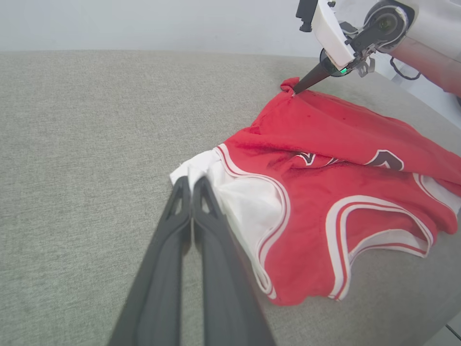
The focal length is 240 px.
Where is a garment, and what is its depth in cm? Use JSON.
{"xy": [337, 186], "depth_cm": 24.8}
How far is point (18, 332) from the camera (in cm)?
13.4
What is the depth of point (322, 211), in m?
0.222
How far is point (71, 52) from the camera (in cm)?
34.8
